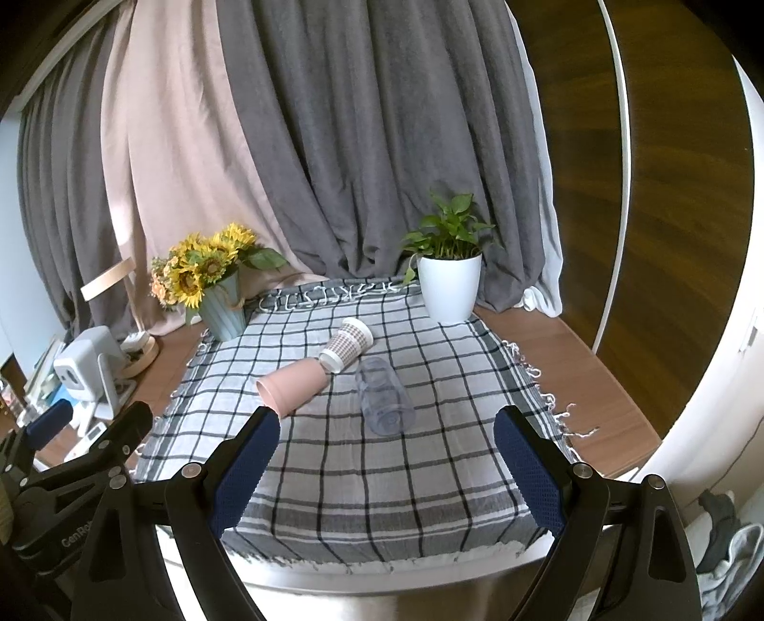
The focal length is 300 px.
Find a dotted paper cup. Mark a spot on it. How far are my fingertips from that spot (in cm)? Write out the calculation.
Where the fingertips would meet: pixel (388, 410), depth ≈ 12.9 cm
Dotted paper cup: pixel (347, 344), depth ≈ 52.6 cm
Forward = object depth - fingertip depth = 52.6 - 12.9 = 39.7 cm
Right of the fingertips ≈ -7.1 cm
Down from the fingertips ≈ -0.9 cm
Distance = √(forward² + right² + down²) = √(39.7² + (-7.1)² + (-0.9)²) = 40.3 cm
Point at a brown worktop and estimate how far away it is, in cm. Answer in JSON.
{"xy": [549, 344], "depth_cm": 54.7}
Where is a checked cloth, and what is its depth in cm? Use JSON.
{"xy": [382, 478], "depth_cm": 34.6}
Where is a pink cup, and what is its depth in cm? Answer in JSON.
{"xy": [291, 385], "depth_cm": 43.6}
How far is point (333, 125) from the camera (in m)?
0.553
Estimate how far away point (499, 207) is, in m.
0.552
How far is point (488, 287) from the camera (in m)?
0.680
